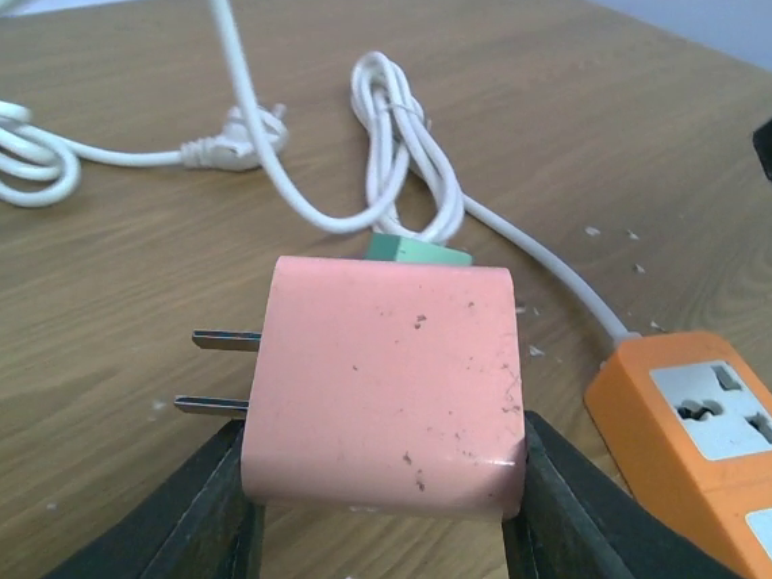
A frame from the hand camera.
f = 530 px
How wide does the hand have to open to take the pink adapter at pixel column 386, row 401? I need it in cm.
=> 4.0 cm
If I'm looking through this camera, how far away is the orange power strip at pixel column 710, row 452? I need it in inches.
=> 6.4 in
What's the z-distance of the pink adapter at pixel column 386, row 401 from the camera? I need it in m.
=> 0.078 m
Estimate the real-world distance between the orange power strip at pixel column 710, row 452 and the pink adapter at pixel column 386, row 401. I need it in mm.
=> 136 mm
